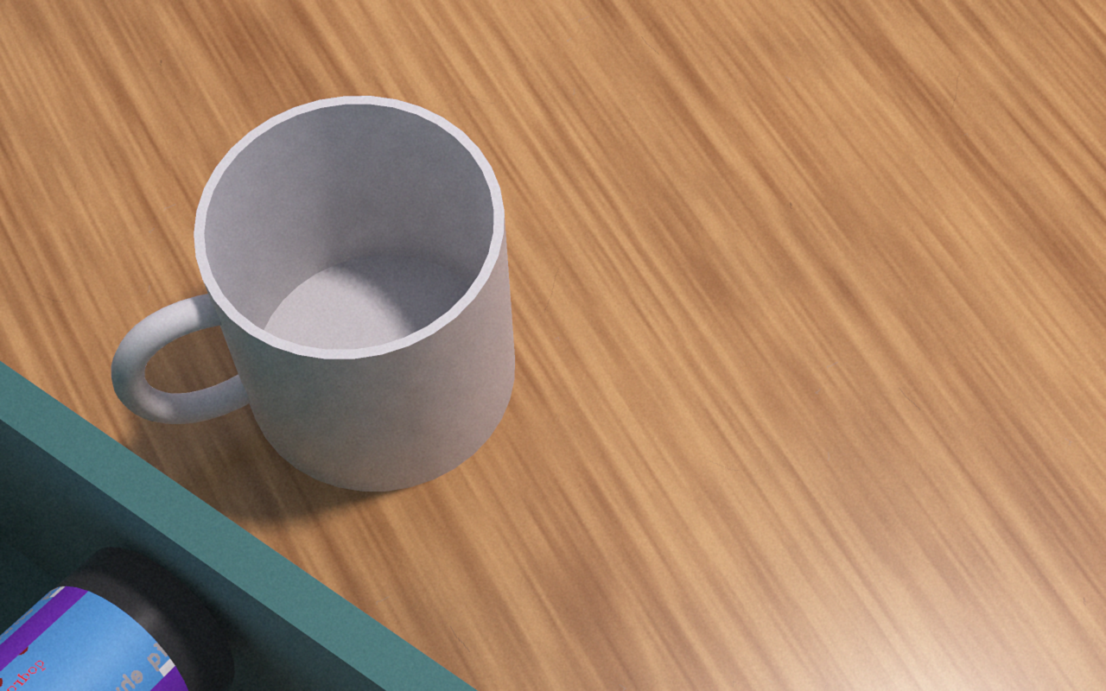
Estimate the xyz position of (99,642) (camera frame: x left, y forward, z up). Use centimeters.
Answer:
(10.2, 39.8, -6.7)

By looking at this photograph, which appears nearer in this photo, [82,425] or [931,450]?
[82,425]

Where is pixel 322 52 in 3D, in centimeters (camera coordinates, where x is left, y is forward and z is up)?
(8.7, 66.4, 11.0)

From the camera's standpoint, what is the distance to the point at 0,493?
1.620ft

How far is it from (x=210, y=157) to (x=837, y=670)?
0.288 m

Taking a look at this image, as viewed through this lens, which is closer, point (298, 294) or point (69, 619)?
point (69, 619)

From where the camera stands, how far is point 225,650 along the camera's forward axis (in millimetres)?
418

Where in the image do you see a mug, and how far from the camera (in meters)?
(347, 273), 0.614 meters

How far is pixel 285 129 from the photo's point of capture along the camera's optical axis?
1.769 ft

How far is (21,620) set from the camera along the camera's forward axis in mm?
408

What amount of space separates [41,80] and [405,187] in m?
0.172

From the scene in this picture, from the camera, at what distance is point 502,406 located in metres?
0.585

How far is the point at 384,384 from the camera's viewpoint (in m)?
0.514

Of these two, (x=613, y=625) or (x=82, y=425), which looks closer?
(x=82, y=425)

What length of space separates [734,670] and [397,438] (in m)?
0.127

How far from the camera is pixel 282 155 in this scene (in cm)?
54.9

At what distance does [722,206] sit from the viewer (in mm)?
629

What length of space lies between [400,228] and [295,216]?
39mm
